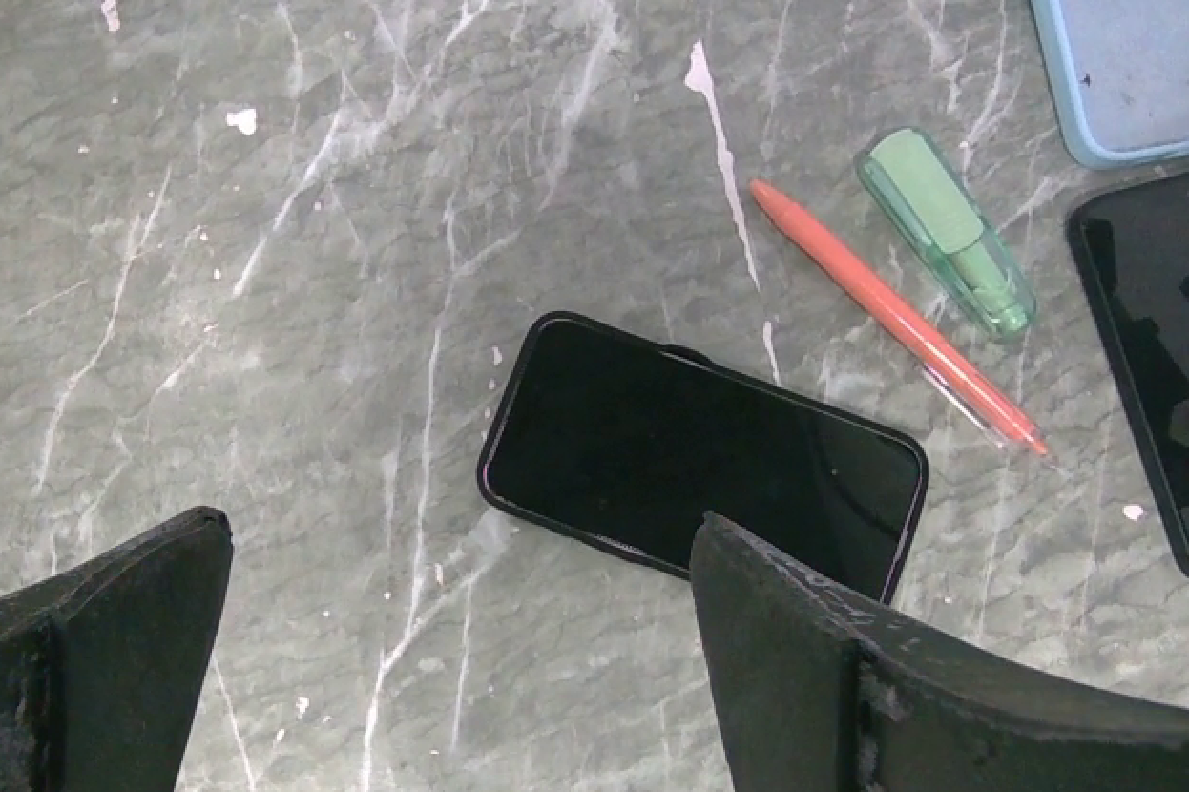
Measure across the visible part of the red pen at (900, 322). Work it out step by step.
Physical span ≈ 14.2 cm
Edge pixels: (754, 181), (1034, 451)
Apparent span = √((1034 − 754)² + (451 − 181)²) = 389 px
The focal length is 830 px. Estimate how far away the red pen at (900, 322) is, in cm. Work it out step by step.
Depth = focal length × physical span / apparent span = 830 × 14.2 / 389 = 30.3 cm
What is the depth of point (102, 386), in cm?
30.9
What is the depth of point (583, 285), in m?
0.310
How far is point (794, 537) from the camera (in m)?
0.287
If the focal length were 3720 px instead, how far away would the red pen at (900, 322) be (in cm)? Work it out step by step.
Depth = focal length × physical span / apparent span = 3720 × 14.2 / 389 = 135.8 cm
